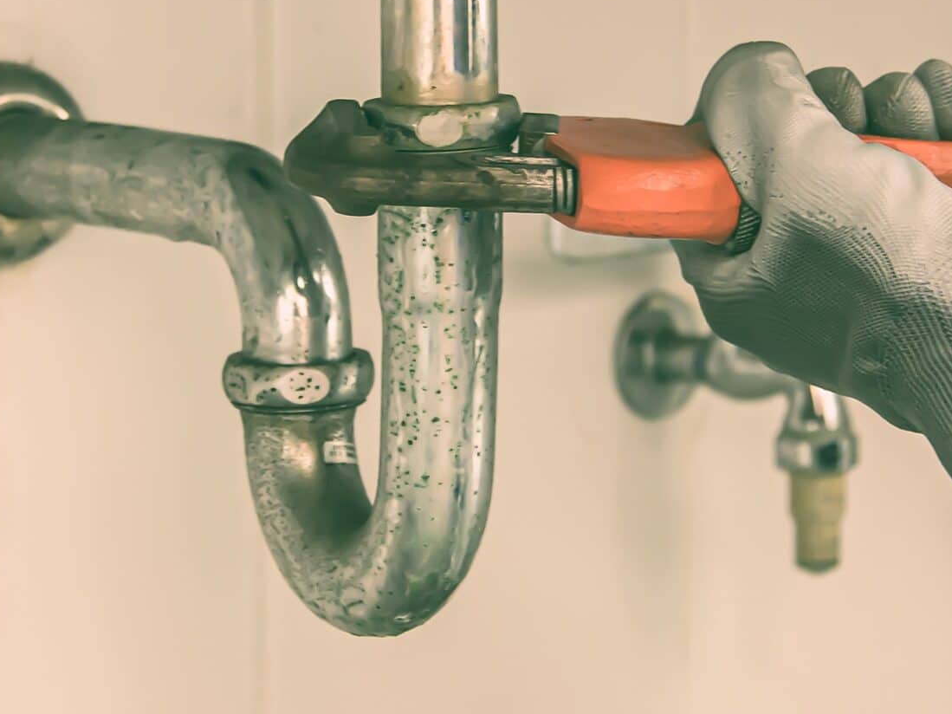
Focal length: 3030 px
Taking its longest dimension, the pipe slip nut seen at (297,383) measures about 4 cm.
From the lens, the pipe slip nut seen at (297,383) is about 86 cm away.
